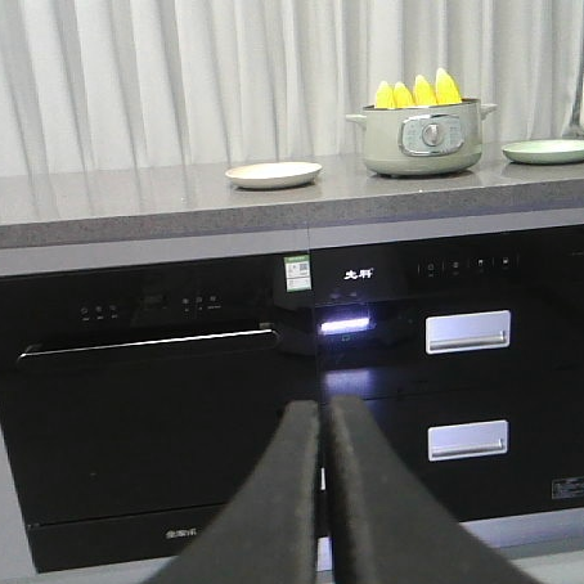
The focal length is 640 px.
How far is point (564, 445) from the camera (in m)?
1.31
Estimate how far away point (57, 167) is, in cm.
166.1
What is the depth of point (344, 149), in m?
1.71
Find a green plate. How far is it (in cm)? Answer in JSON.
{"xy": [551, 151], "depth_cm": 128.5}
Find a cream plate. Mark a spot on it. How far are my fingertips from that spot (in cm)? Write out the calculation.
Where the fingertips would meet: pixel (319, 440), depth ≈ 12.0 cm
Cream plate: pixel (273, 175), depth ≈ 132.8 cm
Ahead = object depth − fingertip depth = 132.8 − 12.0 = 120.8 cm
Right of the fingertips ≈ -9.2 cm
Down from the fingertips ≈ -25.1 cm
Total distance = √(ahead² + right² + down²) = √(120.8² + (-9.2)² + (-25.1)²) = 123.7 cm
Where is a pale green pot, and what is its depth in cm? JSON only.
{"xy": [422, 140], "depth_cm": 118.7}
